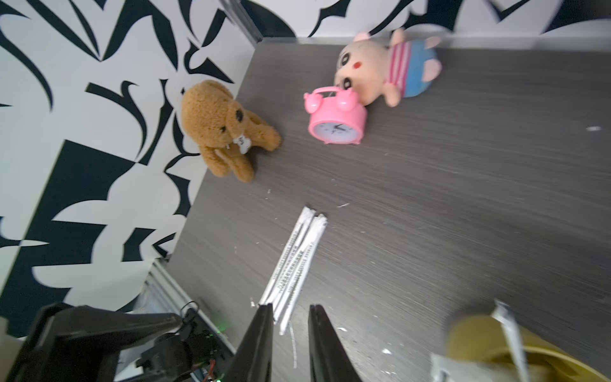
Input: Where is the pink alarm clock left-right relative to the gripper fingers, and how far, in mm? Roughly is fine. Don't use digits.
Output: Right: seventy-one millimetres
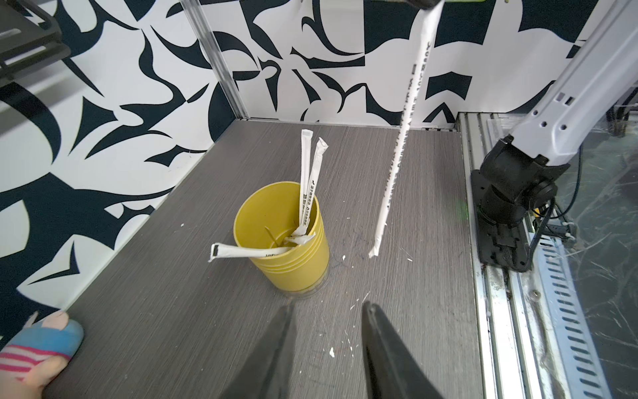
Input: Where is the yellow cup left-right relative to the gripper fingers, and how far, in mm? Roughly is fine. Don't use digits.
Output: Left: ninety-three millimetres
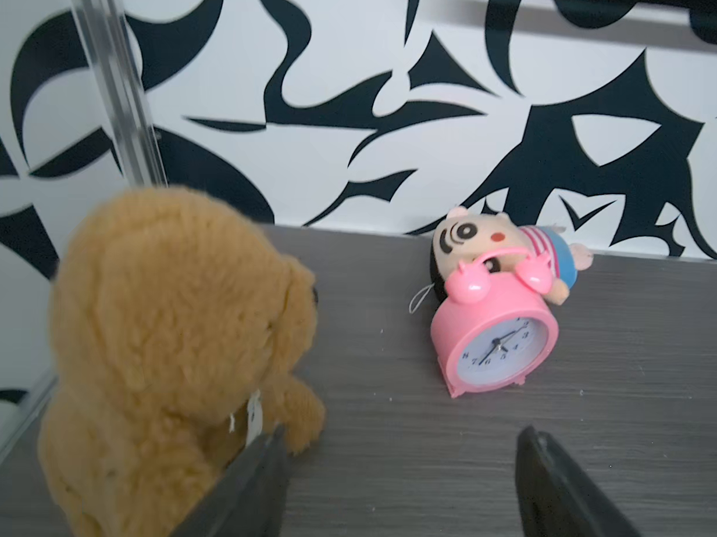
Input: Where is the pink alarm clock left-right relative to the gripper fingers, and how far, in mm? Roughly is fine. Don't use digits.
Output: Right: eighty-two millimetres
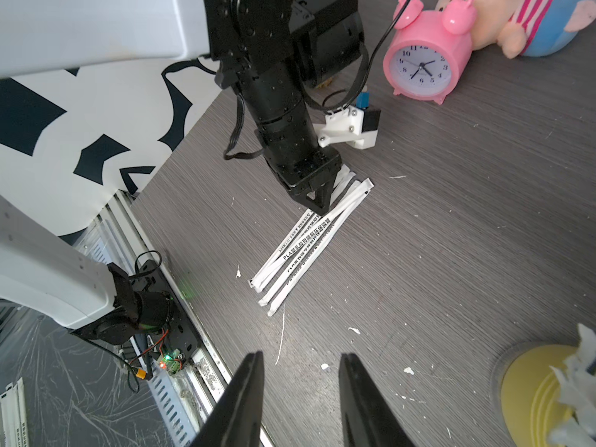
Input: Where is the pink alarm clock left-right relative to the gripper fingers, and how far, in mm? Roughly is fine. Don't use digits.
Output: Right: one hundred fifty-four millimetres
